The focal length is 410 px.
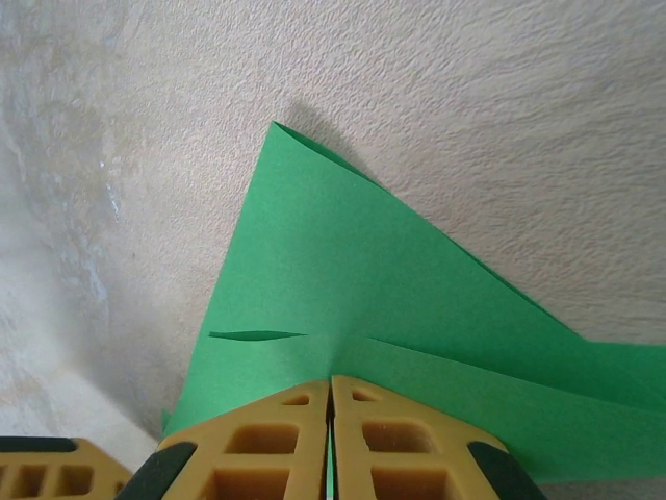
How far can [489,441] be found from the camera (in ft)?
0.211

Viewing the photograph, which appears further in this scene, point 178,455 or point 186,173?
point 186,173

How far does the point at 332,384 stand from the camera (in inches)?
3.38

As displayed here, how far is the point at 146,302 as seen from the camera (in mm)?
136

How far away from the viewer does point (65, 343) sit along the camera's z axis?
19.7cm

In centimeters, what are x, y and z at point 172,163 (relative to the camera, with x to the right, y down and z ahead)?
(-4.1, -2.2, 10.6)

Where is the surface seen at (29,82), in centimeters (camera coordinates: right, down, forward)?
(-10.5, -5.7, 14.2)

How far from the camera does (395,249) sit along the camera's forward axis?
0.072m

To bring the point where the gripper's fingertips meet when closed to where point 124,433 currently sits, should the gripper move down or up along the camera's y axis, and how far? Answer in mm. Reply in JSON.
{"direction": "down", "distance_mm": 50}

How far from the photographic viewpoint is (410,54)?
0.206 ft

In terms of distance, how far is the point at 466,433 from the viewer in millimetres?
66

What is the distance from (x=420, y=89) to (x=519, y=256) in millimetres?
30

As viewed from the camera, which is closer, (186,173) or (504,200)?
(504,200)

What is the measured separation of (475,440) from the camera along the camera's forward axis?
0.211 feet

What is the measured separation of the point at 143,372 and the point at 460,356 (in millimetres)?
128

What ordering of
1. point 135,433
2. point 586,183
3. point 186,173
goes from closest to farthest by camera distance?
point 586,183
point 186,173
point 135,433

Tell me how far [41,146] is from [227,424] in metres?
0.139

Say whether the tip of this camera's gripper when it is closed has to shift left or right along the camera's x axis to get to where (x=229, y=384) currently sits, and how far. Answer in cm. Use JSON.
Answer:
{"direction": "left", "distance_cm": 2.8}

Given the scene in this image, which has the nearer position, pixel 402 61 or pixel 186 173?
pixel 402 61

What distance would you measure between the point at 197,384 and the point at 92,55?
3.87 inches

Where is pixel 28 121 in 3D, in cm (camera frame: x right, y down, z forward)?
(-11.2, -4.7, 15.1)

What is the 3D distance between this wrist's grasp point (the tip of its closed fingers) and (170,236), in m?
0.064

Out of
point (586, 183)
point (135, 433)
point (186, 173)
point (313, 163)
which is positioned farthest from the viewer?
point (135, 433)

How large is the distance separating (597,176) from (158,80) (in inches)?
3.78

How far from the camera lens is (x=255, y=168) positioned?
8.9 cm

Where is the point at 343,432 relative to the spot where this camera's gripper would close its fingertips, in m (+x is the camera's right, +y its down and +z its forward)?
(0.001, -0.004, -0.027)
